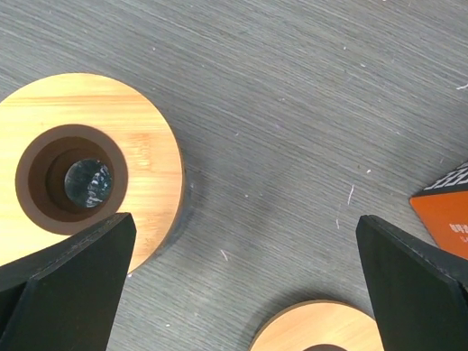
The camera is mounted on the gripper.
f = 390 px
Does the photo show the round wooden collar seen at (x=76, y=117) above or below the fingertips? Above.
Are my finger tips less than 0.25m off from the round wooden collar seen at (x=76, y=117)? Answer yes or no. Yes.
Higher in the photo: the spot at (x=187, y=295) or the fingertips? The fingertips.
